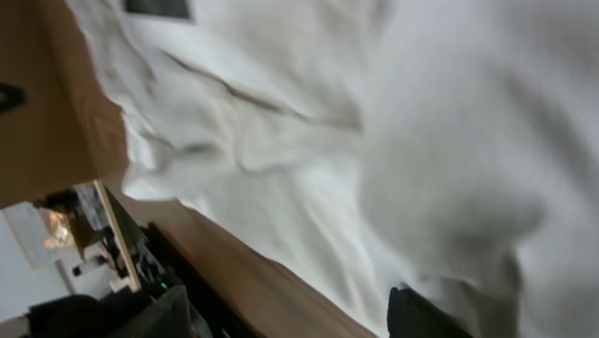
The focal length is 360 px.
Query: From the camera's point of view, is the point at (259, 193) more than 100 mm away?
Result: yes
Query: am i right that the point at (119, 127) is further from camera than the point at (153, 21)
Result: yes
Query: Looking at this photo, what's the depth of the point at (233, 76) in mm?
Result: approximately 163 mm
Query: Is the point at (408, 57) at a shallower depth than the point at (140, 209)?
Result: yes
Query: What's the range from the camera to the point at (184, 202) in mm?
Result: approximately 307 mm
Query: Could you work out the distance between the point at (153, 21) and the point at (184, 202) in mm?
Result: approximately 160 mm
